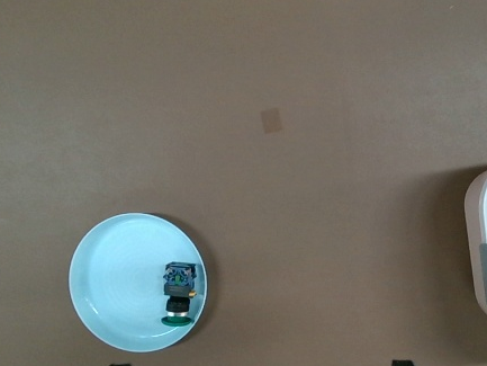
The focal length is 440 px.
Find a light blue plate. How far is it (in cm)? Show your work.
Pixel: (109, 279)
Edges: (138, 213), (138, 351)
Size in pixels = 351 - 213 = 138 px
True size: about 18.5 cm
Distance from the camera = focal length * true size / size in pixels = 440 * 18.5 / 138 = 59.0 cm
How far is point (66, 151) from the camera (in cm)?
58.1
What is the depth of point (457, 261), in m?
0.560
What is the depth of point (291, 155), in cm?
56.4
